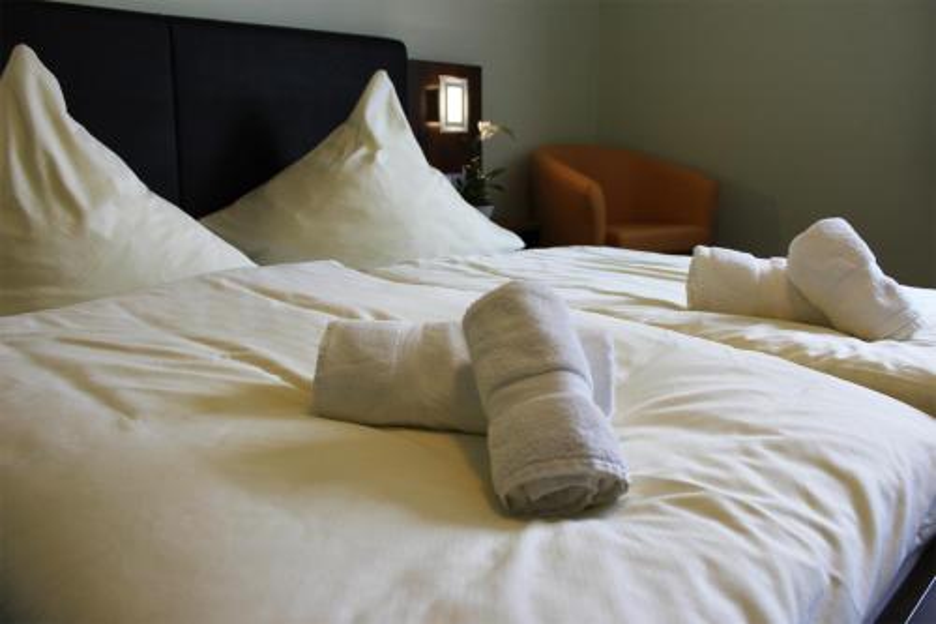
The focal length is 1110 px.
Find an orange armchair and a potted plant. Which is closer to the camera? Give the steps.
Orange armchair: pixel (620, 199), depth ≈ 409.3 cm
Potted plant: pixel (478, 175), depth ≈ 343.3 cm
Comparison: 343.3 < 409.3
Closer to the camera: potted plant
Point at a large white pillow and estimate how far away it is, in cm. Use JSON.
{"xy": [360, 199], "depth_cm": 282.1}
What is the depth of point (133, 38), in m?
2.736
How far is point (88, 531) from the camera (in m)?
1.618
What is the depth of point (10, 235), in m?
2.350
